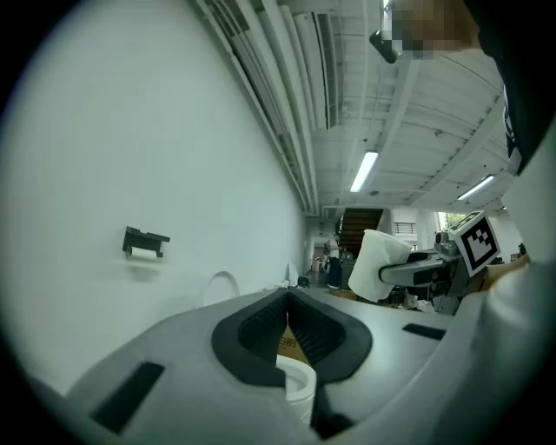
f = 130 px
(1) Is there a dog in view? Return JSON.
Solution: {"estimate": false}
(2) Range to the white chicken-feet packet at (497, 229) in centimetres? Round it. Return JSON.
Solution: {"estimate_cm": null}
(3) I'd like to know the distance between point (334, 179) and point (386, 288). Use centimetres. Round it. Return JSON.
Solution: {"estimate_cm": 314}
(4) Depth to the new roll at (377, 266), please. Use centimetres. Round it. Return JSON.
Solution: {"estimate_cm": 17}
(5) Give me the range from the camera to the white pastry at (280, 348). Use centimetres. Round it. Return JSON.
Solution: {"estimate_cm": null}
